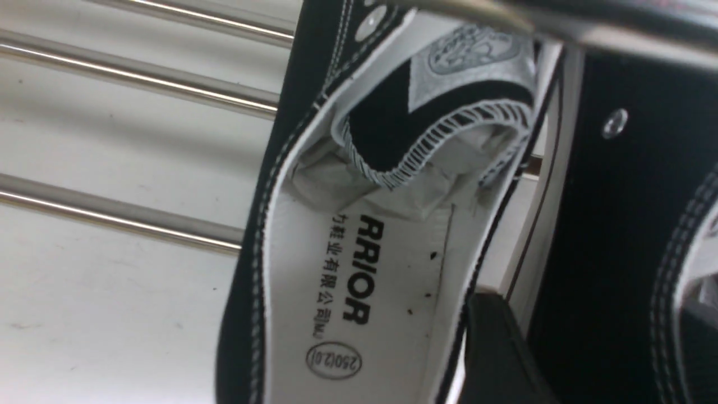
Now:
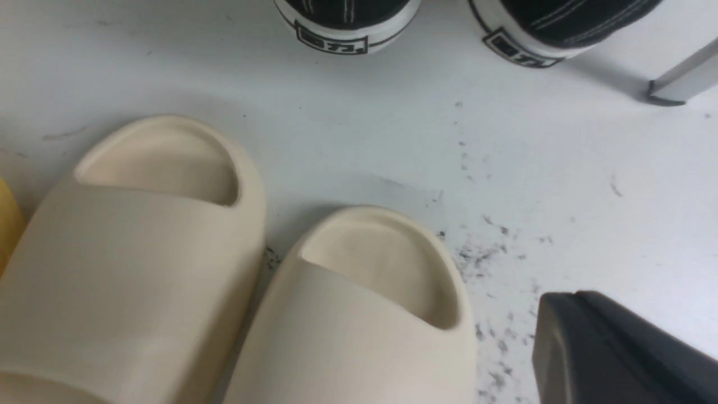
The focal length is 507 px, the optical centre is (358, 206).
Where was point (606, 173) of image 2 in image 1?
out of view
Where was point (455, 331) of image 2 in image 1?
out of view
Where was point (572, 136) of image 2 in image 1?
out of view
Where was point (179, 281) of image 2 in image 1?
out of view
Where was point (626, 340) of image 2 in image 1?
on the gripper
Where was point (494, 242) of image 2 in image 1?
out of view
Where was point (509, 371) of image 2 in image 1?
out of view
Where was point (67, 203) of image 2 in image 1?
out of view
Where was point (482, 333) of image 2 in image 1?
out of view
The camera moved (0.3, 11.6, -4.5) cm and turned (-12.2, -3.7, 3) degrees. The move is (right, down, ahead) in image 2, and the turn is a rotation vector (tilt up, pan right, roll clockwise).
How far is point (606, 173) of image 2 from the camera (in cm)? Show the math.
In image 1: out of view, so can't triangulate
Depth: about 28.6 cm
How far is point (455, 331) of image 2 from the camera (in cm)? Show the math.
In image 1: out of view, so can't triangulate
Depth: about 23.6 cm
